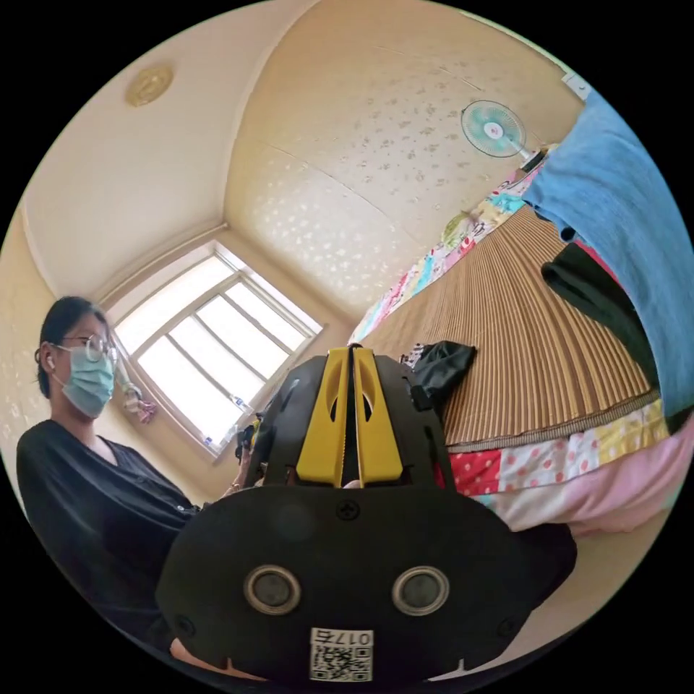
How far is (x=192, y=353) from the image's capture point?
2084mm

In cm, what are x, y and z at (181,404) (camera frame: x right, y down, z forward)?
(-187.2, 57.0, 180.1)

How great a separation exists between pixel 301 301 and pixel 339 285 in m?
0.61

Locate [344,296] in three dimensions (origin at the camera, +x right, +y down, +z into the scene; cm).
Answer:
(-3.1, -76.9, 266.8)

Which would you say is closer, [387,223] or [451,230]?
[451,230]

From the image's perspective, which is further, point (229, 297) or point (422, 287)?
point (229, 297)

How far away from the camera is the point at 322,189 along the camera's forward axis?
1723 millimetres

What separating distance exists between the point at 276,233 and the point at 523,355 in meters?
2.92

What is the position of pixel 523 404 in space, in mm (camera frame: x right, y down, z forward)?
(267, 76, 233)

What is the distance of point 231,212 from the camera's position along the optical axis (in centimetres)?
235.8

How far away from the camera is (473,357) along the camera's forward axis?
415 mm

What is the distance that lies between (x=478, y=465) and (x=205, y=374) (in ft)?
8.59

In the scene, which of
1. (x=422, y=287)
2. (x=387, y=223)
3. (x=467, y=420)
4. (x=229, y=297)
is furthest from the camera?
(x=229, y=297)

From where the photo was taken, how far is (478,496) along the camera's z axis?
0.21 metres

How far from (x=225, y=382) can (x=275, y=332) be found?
958mm

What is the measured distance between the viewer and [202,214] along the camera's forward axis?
6.981 ft

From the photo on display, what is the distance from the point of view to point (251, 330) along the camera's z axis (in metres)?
2.55

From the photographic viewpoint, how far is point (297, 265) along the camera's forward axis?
2624 millimetres

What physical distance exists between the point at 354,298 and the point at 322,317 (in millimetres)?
528

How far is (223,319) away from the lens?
2.43m

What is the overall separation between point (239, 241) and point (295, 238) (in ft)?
3.65

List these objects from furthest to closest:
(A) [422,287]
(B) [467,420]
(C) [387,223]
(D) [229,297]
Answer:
(D) [229,297]
(C) [387,223]
(A) [422,287]
(B) [467,420]

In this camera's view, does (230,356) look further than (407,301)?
Yes
